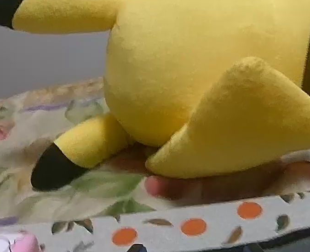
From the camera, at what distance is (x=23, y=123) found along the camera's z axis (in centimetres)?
58.1

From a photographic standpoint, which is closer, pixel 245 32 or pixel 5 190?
pixel 245 32

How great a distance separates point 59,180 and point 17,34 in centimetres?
121.7

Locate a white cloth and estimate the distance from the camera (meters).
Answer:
[240, 217], 0.267 meters

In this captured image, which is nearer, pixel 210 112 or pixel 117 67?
pixel 210 112

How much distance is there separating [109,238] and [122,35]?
0.197m

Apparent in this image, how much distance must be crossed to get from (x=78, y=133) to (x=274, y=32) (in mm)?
252

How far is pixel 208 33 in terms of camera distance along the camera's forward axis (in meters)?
0.312

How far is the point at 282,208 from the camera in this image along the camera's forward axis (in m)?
0.268

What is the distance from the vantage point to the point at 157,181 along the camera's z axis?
0.356m

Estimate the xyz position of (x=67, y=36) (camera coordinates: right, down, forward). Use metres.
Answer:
(-0.377, -0.387, 1.405)

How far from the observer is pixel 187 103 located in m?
0.315

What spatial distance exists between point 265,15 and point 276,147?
142mm

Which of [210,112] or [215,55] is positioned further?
[215,55]

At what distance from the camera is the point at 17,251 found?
18.8 centimetres

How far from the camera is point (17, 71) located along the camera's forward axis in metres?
1.466

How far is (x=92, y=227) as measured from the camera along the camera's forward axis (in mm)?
287

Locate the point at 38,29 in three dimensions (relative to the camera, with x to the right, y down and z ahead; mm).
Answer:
(-127, -107, 349)
